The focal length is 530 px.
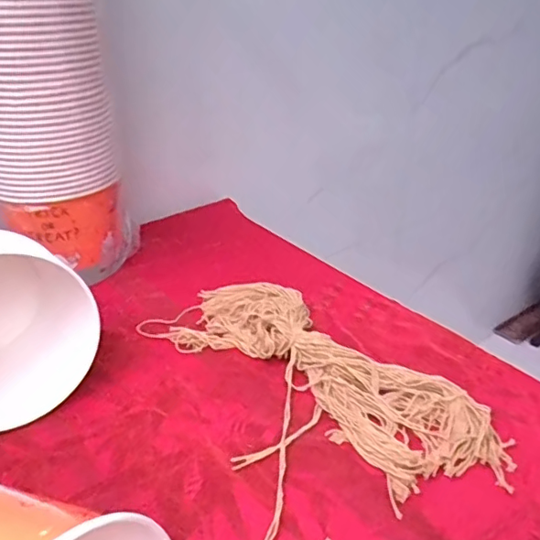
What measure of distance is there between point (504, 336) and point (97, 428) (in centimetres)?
176.1

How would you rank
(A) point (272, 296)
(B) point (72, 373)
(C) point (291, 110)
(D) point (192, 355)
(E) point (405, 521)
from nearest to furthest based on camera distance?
(E) point (405, 521) → (B) point (72, 373) → (D) point (192, 355) → (A) point (272, 296) → (C) point (291, 110)

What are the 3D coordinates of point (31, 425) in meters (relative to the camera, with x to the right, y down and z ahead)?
(-0.219, 0.143, 0.490)

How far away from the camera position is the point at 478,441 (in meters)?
0.460

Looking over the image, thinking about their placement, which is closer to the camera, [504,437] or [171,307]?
[504,437]

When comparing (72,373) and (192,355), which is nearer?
(72,373)

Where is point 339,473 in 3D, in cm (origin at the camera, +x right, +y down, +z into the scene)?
(5.8, 17.1, 44.7)

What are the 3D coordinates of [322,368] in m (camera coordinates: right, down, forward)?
(0.053, 0.100, 0.539)

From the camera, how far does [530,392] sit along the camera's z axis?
529mm

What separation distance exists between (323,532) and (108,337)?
12.94 inches

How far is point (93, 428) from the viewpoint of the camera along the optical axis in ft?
1.612

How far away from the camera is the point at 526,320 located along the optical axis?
1891 mm

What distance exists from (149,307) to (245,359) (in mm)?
169

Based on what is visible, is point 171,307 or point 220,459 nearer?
point 220,459

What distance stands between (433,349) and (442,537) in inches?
8.96

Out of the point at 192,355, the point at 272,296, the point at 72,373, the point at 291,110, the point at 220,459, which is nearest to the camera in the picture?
the point at 220,459

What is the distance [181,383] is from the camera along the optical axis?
1.785ft

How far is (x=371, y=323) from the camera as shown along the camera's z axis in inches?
24.92

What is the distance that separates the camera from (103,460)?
1.528ft

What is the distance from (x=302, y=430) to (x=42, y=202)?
408mm

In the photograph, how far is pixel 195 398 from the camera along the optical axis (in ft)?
1.729

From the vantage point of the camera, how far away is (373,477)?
44.1 cm

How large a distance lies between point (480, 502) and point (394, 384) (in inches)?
5.16
